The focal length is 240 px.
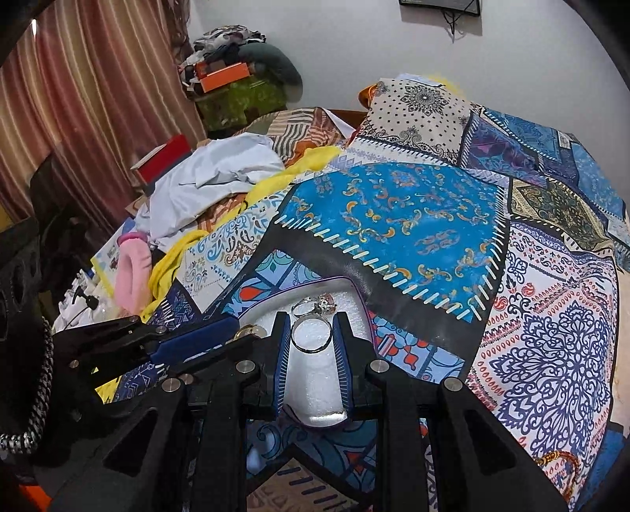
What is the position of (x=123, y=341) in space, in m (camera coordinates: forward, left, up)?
(0.104, 0.105, -0.046)

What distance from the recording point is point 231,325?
0.464ft

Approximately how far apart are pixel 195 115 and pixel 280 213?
1611mm

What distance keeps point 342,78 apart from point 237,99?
0.638 meters

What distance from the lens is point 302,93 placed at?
1377 millimetres

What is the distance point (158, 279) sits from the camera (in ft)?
1.478

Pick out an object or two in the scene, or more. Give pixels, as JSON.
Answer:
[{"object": "silver ring", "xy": [311, 334]}]

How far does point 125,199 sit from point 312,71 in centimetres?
146.9

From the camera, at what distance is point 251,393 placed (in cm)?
6.9

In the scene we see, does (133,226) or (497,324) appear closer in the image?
(497,324)

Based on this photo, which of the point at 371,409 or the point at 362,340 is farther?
the point at 362,340

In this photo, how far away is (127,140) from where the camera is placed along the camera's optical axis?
43.93 inches

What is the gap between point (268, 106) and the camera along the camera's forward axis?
1334mm

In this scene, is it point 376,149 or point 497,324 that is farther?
point 376,149

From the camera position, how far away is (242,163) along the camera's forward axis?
0.685 m

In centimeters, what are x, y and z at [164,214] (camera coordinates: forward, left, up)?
(57.8, 39.0, 12.6)

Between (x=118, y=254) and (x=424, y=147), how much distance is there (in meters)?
0.893

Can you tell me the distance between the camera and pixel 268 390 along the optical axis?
7.0 centimetres
